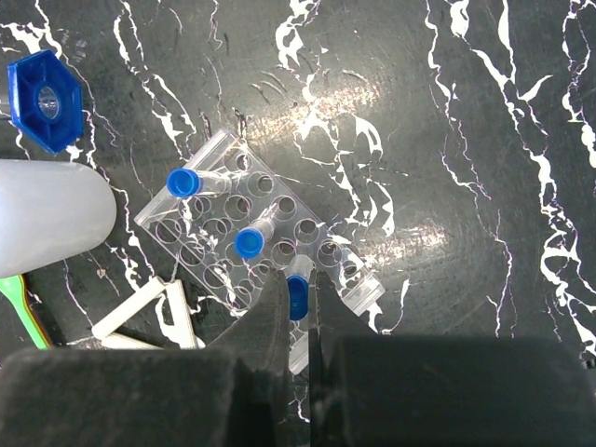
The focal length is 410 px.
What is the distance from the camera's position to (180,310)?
268mm

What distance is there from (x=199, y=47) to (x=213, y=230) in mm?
116

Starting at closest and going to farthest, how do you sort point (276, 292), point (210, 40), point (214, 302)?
point (276, 292) < point (210, 40) < point (214, 302)

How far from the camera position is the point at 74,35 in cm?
25.6

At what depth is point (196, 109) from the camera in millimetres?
259

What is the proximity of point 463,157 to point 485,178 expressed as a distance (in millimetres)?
20

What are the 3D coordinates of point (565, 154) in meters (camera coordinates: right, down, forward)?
(0.173, -0.045, 0.254)

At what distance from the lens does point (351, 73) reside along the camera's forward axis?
0.253 m

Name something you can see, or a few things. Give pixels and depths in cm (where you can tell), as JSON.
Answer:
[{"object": "blue hexagonal cap", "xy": [45, 103], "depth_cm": 23.4}, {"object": "small blue-capped tube", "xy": [296, 294]}, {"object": "clear well rack", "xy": [221, 234]}]

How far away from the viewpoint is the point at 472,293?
0.268 metres

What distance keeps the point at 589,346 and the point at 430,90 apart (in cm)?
20.6

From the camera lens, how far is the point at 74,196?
226 millimetres

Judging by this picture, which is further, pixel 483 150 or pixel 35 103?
pixel 483 150

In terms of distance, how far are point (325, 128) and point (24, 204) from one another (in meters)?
0.167

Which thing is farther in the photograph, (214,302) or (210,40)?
(214,302)

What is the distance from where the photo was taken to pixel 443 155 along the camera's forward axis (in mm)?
257

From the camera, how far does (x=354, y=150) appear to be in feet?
0.848

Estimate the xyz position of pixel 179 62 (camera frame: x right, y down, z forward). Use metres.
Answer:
(-0.074, -0.101, 0.256)
